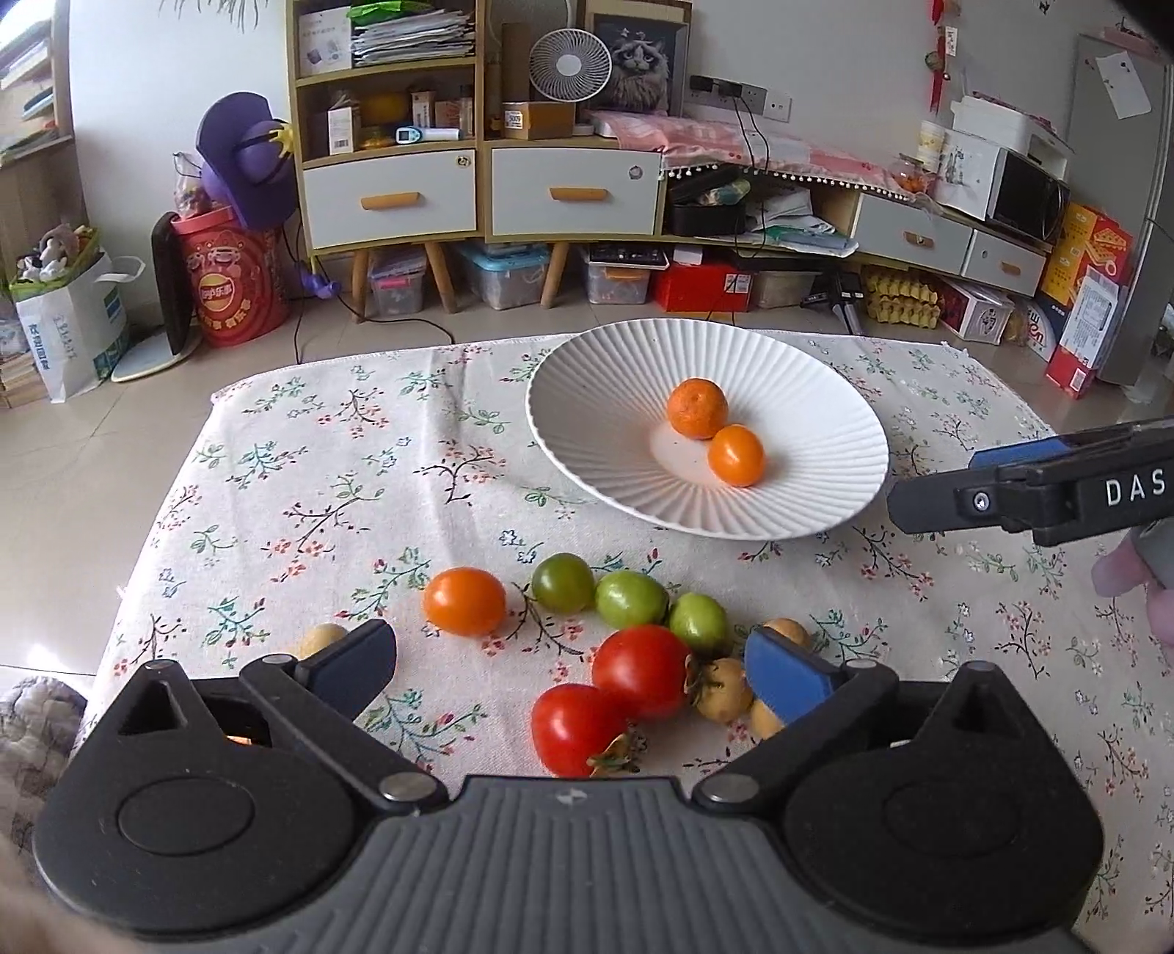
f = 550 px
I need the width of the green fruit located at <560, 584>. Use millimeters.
28 mm
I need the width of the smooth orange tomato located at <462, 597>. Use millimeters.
36 mm
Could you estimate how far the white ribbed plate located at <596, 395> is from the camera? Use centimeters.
32.9 cm
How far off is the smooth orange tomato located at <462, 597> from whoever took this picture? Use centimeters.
22.3 cm
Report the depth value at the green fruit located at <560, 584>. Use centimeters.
23.6 cm
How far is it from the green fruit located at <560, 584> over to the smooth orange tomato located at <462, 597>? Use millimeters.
43 mm
